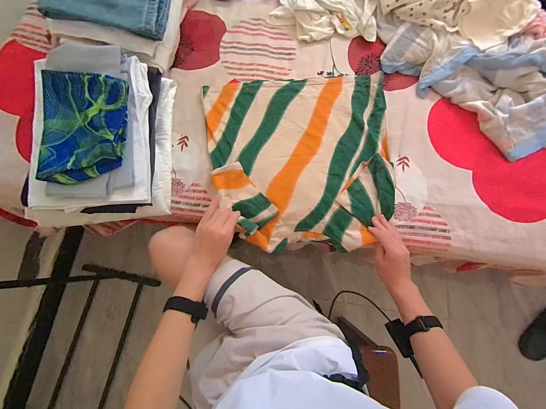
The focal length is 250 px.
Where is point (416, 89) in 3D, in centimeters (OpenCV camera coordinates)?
(40.1, -32.0, 68.9)

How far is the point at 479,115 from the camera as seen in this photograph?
0.658 metres

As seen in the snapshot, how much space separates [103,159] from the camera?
0.495 meters

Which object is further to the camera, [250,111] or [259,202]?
[250,111]

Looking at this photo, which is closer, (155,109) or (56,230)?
(155,109)

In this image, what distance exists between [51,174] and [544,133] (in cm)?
114.9

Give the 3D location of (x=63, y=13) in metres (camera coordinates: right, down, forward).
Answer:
(-0.452, -0.412, 0.534)

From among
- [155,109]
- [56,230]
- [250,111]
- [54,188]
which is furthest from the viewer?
[56,230]

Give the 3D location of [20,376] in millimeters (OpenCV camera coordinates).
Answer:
(-1030, 701, 1008)

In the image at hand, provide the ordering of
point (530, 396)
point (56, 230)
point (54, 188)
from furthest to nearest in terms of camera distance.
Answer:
point (530, 396)
point (56, 230)
point (54, 188)

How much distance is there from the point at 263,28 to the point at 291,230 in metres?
0.611

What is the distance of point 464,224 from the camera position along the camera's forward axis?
1.991 feet

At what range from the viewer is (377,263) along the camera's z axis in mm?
572

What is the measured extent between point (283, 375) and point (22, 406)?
1364 millimetres

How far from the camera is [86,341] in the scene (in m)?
1.063

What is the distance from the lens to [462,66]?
67.5cm

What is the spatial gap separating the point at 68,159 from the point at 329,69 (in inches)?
26.85

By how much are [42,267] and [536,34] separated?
1871 mm

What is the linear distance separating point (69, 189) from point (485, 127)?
100.1 cm

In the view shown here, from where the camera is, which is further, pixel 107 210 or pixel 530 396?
pixel 530 396

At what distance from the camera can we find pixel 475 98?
2.197 feet

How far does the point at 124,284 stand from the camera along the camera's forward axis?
1093 millimetres

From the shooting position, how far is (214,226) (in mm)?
504
